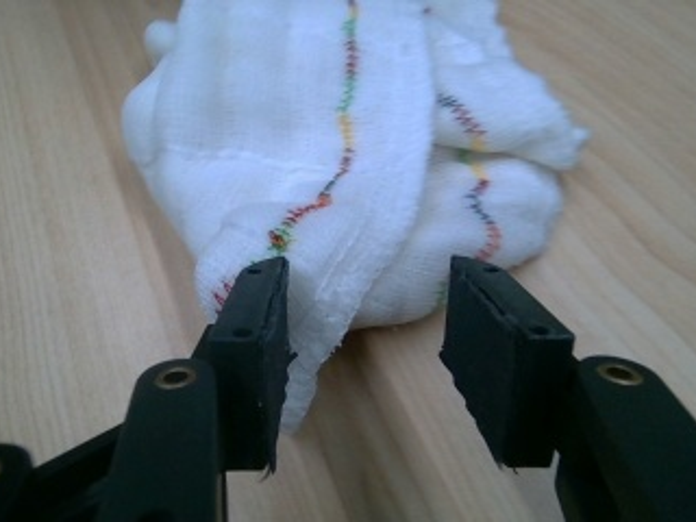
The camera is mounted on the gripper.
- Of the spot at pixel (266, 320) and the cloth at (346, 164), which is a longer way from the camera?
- the cloth at (346, 164)
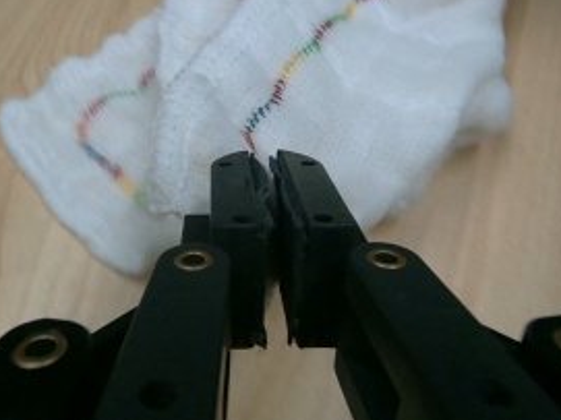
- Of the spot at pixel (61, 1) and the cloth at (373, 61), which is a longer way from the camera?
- the spot at pixel (61, 1)
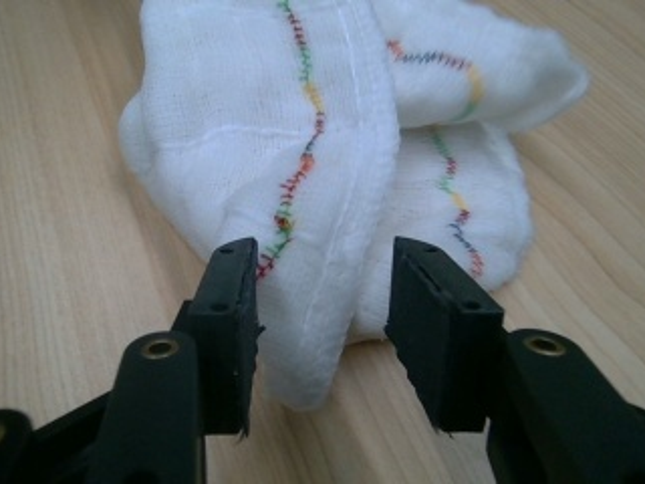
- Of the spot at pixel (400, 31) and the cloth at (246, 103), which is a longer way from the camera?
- the spot at pixel (400, 31)
